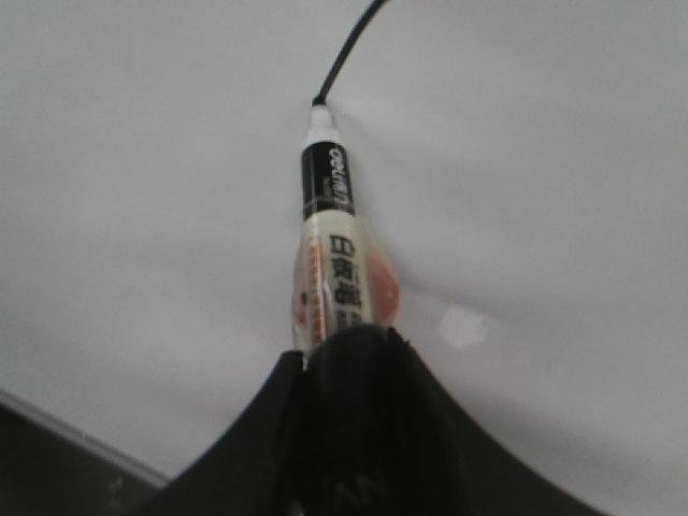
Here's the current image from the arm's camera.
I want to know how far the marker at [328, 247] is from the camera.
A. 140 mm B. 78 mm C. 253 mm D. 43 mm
A
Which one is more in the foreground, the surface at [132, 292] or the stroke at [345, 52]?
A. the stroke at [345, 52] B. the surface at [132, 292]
A
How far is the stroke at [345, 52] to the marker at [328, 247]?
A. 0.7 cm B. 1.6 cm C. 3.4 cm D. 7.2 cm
D
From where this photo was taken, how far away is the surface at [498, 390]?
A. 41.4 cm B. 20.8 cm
B
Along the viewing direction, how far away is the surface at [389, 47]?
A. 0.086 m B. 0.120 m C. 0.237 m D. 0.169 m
D
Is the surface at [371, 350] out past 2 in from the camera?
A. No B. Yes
B
